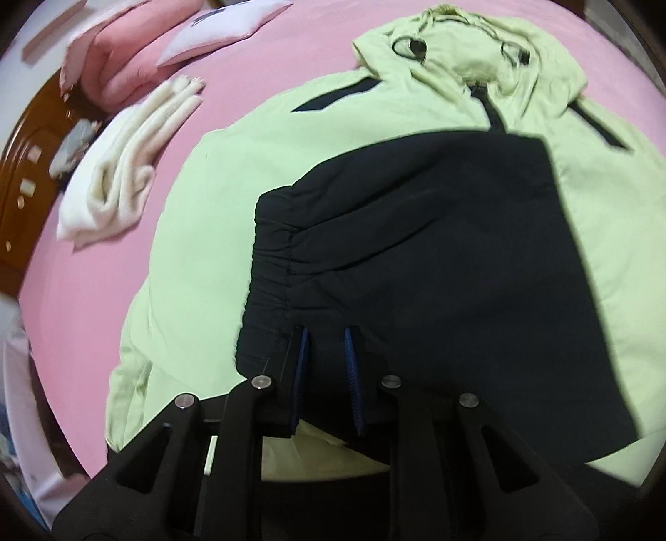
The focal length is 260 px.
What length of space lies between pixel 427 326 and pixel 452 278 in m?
0.029

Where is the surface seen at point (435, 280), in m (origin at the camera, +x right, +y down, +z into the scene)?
(0.057, 0.007, 0.127)

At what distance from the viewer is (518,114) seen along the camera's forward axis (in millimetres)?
150

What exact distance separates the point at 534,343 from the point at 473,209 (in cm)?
8.6

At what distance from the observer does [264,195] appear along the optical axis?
0.168 metres

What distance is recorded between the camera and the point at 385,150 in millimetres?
149

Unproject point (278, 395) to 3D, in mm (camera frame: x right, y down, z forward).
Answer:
(-17, 43, 77)

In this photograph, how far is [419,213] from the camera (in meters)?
0.137

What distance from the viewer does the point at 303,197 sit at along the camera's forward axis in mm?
159

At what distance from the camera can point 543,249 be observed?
0.368 feet

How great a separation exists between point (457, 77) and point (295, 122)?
180 millimetres

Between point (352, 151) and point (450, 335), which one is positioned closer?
point (450, 335)

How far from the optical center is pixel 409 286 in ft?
0.424

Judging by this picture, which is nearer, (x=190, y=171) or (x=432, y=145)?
(x=432, y=145)

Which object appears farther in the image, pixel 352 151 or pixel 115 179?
pixel 115 179

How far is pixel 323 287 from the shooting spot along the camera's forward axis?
0.139 m

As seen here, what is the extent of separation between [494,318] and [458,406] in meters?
0.069

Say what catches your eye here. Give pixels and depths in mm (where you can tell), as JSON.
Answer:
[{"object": "pink pillow", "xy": [108, 62]}, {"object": "folded white towel", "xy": [124, 166], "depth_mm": 282}, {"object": "wooden headboard", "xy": [21, 166]}, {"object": "light green hooded jacket", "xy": [233, 178], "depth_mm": 184}, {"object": "white pillow", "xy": [220, 29]}]
